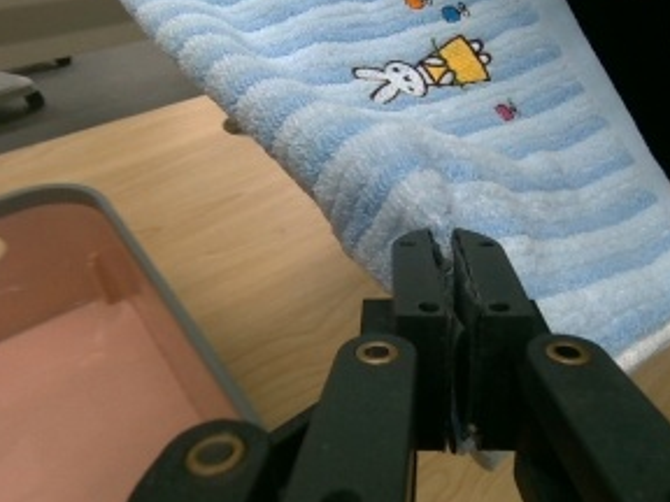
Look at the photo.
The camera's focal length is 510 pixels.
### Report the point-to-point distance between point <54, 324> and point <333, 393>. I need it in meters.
~0.328m

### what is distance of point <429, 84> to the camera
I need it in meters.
~0.183m

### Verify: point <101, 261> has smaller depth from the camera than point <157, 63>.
yes

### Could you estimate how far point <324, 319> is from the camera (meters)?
~0.336m

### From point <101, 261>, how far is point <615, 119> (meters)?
~0.295m

